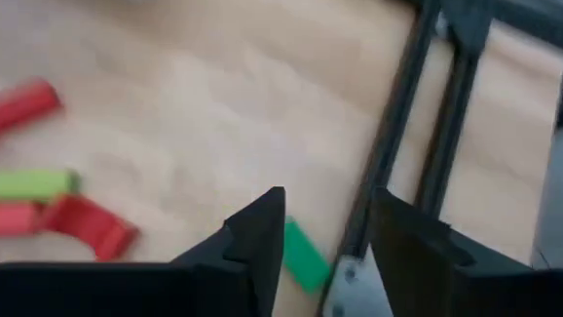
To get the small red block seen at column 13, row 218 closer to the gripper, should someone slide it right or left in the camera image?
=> right
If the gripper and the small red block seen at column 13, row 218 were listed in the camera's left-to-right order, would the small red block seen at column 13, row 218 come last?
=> no
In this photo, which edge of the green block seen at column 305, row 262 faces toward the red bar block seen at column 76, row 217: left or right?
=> left
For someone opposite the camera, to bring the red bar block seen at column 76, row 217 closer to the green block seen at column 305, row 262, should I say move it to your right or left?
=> left
